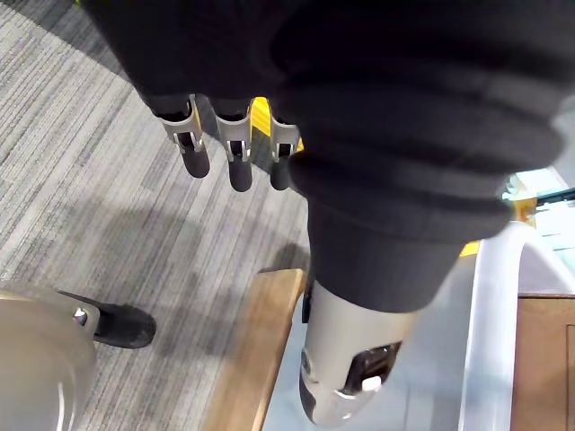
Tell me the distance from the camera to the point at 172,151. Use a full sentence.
The distance from the camera to the point at 172,151 is 23.7 inches.
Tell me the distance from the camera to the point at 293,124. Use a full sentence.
The distance from the camera to the point at 293,124 is 2.9 inches.
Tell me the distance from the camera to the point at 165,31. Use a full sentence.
The distance from the camera to the point at 165,31 is 2.5 inches.
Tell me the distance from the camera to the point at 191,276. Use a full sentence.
The distance from the camera to the point at 191,276 is 22.4 inches.
